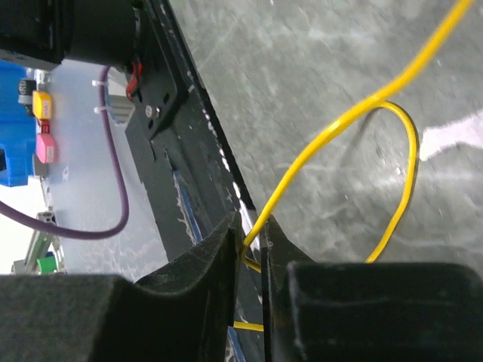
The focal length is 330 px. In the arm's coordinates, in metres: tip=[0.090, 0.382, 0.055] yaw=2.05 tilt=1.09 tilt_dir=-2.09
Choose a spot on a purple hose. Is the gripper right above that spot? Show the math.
Purple hose: pixel (67, 233)
Going straight down, the gripper lands at: (313, 211)
Offset right in the image ≈ -0.154 m
Offset up in the image ≈ -0.023 m
Image right, in the arm's axes = (cos(yaw), sin(yaw)) = (cos(2.05), sin(2.05)) = (-0.461, 0.887)
Image up, in the arm's axes = (-sin(yaw), cos(yaw)) = (-0.887, -0.461)
Move = offset right × image right + offset up × image up = -0.154 × (-0.461, 0.887) + (-0.023) × (-0.887, -0.461) = (0.091, -0.126) m
Goal = tip + move = (0.090, 0.382) + (0.091, -0.126) = (0.181, 0.256) m
Distance to move = √(0.091² + (-0.126)²) = 0.155 m
Lined up (within 0.02 m)? 0.155 ≥ 0.02, so no
